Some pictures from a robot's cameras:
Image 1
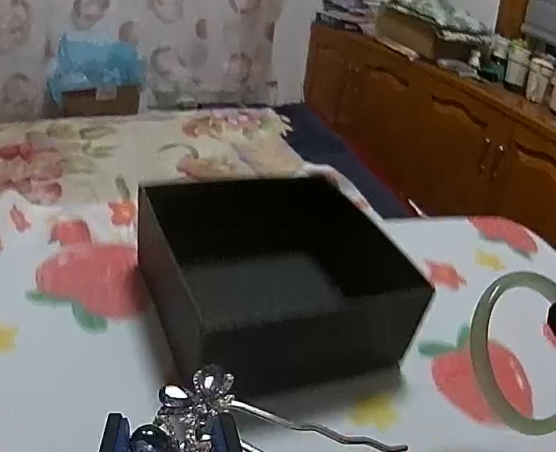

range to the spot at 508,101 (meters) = 1.45
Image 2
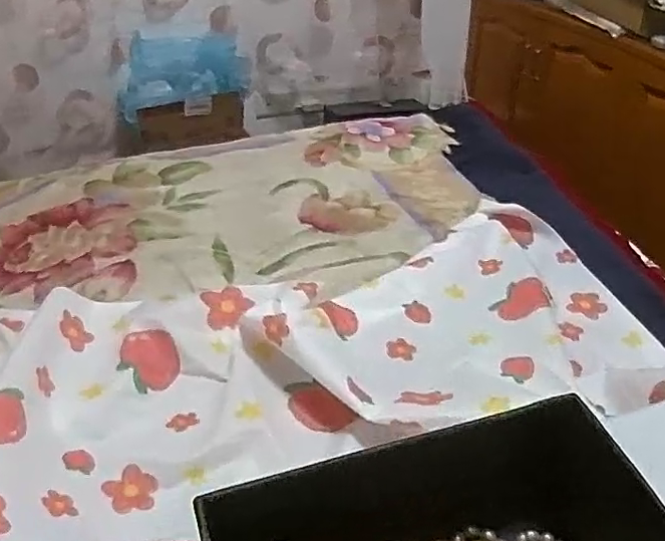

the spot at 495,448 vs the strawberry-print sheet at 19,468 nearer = spot at 495,448
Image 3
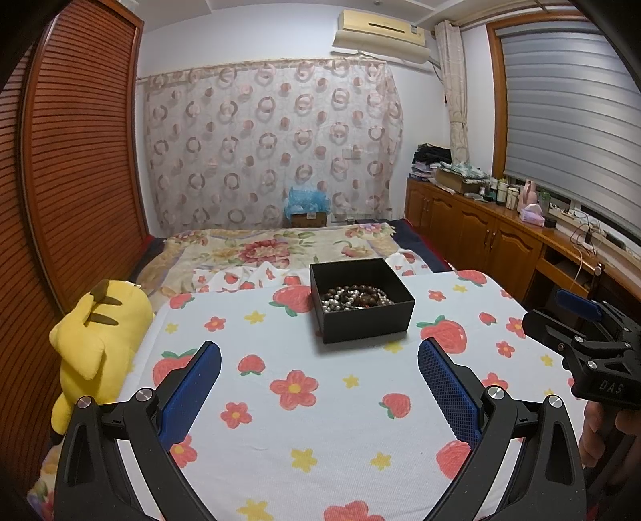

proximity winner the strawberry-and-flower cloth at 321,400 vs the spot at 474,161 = strawberry-and-flower cloth at 321,400
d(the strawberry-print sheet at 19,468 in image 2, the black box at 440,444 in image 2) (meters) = 0.45
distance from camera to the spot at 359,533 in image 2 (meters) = 0.18
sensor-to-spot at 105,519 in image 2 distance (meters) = 0.49
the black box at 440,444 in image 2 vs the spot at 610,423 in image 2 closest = black box at 440,444 in image 2
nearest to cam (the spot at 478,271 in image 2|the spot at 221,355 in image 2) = spot at 221,355 in image 2
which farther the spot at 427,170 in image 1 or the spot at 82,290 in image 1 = spot at 427,170 in image 1
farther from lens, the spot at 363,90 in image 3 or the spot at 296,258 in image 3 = spot at 363,90 in image 3
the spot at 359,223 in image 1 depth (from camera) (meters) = 0.31
